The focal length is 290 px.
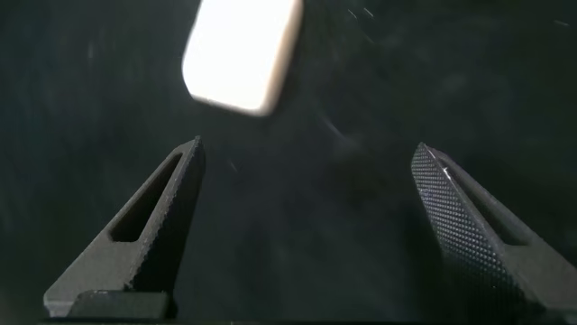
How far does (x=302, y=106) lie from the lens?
182mm

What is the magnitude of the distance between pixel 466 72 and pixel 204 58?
15.2 centimetres

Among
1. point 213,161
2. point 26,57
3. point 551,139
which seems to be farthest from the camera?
point 26,57

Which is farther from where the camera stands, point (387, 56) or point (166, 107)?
point (166, 107)

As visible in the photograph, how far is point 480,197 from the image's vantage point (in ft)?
0.31

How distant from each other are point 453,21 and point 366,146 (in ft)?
0.27

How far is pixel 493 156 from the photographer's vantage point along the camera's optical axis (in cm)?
15.1

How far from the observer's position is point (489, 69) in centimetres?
15.4

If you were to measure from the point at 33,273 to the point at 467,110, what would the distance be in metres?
0.33

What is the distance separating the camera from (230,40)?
0.18 meters

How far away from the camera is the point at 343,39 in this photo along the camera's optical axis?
0.18 metres

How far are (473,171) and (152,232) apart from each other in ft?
0.51

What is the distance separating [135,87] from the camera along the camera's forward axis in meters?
0.22

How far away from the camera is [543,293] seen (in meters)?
0.07

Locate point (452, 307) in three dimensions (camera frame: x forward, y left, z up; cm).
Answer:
(15.3, -8.7, -7.5)

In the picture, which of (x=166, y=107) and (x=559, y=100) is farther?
(x=166, y=107)

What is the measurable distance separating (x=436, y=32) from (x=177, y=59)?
0.557 feet

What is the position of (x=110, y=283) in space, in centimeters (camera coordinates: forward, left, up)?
(7.0, 4.2, -2.8)

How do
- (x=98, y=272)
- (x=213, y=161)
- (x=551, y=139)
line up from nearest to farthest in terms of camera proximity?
(x=98, y=272)
(x=551, y=139)
(x=213, y=161)

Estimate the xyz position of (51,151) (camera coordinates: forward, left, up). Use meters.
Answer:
(0.237, 0.192, 0.011)

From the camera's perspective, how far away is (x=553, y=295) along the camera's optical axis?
0.07 m

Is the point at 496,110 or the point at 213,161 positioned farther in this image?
the point at 213,161

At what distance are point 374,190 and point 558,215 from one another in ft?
0.29
